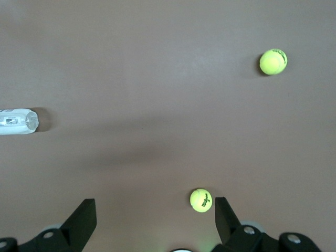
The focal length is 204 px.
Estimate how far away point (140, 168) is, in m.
0.654
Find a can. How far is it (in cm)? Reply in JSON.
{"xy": [18, 122], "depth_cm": 57.0}
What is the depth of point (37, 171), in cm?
66.3
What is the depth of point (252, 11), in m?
0.556
